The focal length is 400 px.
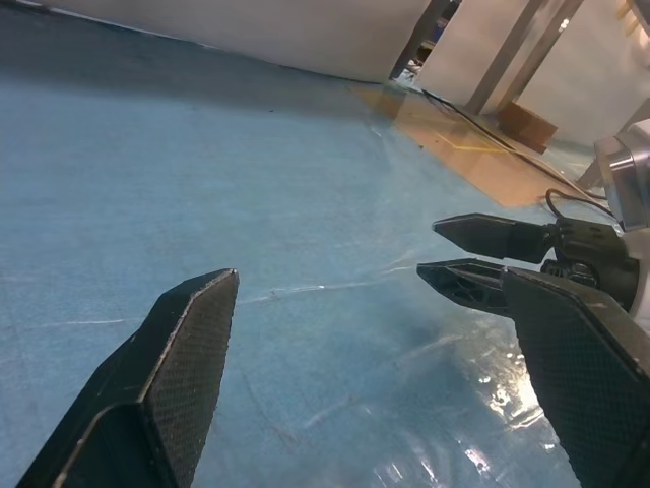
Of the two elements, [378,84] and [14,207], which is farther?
[378,84]

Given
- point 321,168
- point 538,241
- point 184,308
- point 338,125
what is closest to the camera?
point 184,308

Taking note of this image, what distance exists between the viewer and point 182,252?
0.230 m

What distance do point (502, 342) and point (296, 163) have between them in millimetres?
238

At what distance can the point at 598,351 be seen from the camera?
67 mm

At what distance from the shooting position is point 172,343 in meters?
0.067

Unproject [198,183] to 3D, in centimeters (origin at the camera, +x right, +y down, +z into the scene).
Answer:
(-9.4, -4.8, 29.4)

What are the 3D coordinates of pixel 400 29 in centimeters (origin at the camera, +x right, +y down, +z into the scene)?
(14.6, -42.9, 77.6)

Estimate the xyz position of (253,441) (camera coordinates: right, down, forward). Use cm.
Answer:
(-2.9, 7.7, 15.8)

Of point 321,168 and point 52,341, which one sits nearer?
point 52,341

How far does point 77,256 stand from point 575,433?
0.216m

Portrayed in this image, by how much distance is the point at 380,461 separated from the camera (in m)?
0.172

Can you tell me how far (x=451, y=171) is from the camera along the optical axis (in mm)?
557

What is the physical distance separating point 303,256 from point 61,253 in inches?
5.42

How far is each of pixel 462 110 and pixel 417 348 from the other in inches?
35.68

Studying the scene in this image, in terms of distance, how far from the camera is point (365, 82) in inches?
32.21

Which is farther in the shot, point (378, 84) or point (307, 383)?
point (378, 84)

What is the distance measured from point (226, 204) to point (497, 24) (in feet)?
2.941

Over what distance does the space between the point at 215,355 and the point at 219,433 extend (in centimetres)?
8.7

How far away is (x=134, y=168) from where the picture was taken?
27.9cm

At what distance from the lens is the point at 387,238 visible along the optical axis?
333mm

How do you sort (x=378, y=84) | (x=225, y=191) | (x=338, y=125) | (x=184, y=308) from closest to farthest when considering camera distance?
1. (x=184, y=308)
2. (x=225, y=191)
3. (x=338, y=125)
4. (x=378, y=84)

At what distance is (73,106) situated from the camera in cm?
31.6
